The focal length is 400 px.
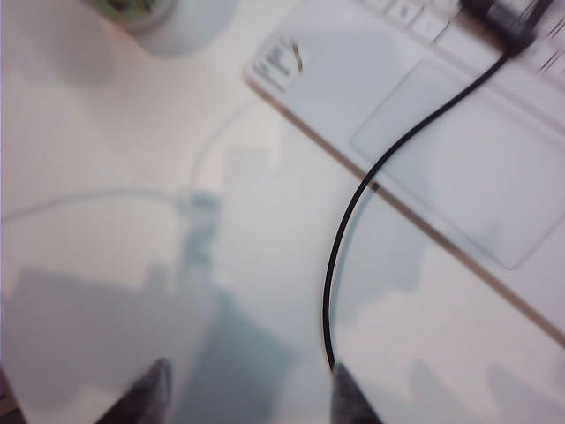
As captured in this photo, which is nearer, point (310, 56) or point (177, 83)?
point (310, 56)

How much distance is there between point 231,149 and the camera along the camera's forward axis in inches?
10.86

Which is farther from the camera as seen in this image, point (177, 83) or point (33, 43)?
point (33, 43)

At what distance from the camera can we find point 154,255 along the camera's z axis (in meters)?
0.28

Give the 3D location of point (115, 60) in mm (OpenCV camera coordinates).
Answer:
(-136, -118, 318)

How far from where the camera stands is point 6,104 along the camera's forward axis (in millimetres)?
342

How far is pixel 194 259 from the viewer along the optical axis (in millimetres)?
270

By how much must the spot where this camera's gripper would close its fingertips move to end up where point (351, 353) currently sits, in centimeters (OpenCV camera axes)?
(4.6, 4.5, 13.6)

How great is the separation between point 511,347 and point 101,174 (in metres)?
0.29

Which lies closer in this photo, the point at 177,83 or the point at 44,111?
the point at 177,83

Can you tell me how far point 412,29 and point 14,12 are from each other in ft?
1.14

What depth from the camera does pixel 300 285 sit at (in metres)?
0.25

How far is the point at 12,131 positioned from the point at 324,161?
0.873 ft

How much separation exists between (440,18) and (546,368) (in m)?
0.20

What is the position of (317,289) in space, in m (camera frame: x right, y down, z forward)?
(0.018, 0.048, 0.243)

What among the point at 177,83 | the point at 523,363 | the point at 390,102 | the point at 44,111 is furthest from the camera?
the point at 44,111

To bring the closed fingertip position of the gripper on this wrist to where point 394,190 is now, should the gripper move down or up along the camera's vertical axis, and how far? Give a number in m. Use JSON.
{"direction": "up", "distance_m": 0.049}

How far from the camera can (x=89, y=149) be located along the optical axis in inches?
12.18

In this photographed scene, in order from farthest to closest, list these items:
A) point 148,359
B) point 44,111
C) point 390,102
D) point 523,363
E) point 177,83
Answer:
point 44,111 > point 177,83 > point 148,359 > point 390,102 > point 523,363

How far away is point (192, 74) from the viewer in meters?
0.30

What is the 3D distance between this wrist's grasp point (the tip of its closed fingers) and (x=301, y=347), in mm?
152

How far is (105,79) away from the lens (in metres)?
0.32

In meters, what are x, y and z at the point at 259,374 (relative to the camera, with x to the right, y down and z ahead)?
(-0.017, 0.100, 0.245)

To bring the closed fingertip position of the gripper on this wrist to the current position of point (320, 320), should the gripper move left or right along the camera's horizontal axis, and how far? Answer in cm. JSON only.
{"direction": "right", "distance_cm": 2.9}

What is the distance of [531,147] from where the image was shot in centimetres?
21.7

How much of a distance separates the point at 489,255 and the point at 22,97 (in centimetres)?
37.2

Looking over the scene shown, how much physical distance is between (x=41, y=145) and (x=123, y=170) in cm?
8.3
